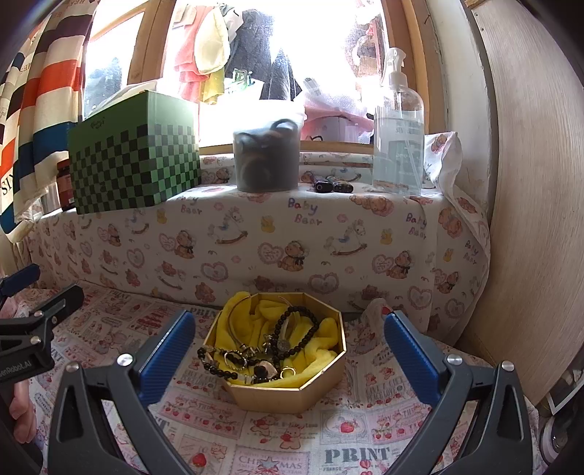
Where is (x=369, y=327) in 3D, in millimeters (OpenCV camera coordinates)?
(88, 89, 226)

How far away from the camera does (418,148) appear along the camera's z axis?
0.748 ft

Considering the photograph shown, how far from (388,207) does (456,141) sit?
0.155m

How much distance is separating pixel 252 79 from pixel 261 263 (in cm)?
68.4

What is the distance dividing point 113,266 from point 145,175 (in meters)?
0.187

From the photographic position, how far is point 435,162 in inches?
9.28

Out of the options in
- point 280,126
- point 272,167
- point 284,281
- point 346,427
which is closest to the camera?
point 346,427

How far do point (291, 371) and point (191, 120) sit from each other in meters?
0.332

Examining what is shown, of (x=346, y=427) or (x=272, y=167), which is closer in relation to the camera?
(x=346, y=427)

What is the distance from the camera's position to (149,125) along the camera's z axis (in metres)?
0.174

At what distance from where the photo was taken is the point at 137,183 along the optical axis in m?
0.199

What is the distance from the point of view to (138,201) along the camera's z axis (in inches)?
8.19

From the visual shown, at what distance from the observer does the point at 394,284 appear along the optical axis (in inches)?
10.10

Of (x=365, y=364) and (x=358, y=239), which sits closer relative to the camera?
(x=365, y=364)

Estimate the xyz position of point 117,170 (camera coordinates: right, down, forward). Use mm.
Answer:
(-201, -89, 190)

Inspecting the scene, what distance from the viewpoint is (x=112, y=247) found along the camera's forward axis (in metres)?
0.262

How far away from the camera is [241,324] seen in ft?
0.683

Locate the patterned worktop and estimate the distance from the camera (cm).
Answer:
(292,439), 11.9 cm
